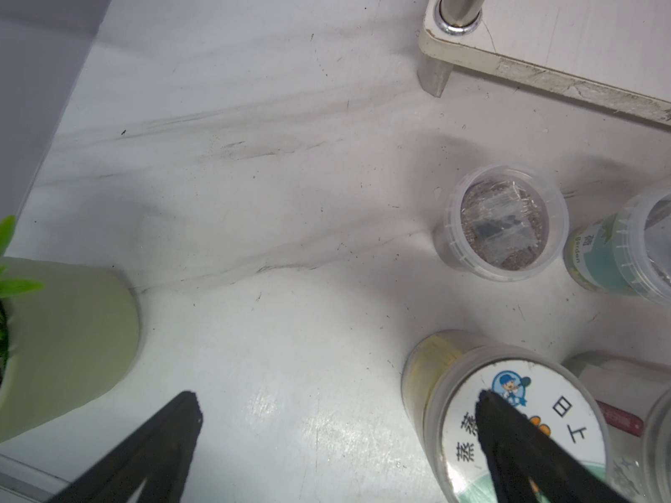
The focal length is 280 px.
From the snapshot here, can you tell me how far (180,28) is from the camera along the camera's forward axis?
0.880 ft

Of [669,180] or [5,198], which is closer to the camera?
[669,180]

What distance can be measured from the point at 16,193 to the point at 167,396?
22.1 cm

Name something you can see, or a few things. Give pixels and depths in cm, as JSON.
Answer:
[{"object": "sunflower-lidded jar", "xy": [568, 413], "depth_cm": 13.3}]

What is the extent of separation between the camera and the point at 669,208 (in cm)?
16.6

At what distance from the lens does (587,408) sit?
133mm

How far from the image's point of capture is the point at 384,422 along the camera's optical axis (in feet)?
0.712

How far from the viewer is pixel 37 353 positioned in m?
0.153

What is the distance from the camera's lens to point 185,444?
0.288 ft

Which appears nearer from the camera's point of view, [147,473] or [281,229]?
[147,473]

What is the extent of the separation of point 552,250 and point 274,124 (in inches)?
8.95

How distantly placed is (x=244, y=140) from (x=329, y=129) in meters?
0.076

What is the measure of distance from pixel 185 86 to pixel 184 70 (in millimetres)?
16

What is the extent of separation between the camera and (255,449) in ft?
0.720

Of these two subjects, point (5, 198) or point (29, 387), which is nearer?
point (29, 387)

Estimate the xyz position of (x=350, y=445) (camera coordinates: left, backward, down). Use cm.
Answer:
(-1.2, -21.6, 13.8)

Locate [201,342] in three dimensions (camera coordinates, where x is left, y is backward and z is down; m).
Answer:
(0.108, -0.231, 0.068)

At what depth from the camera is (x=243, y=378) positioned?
0.226 m
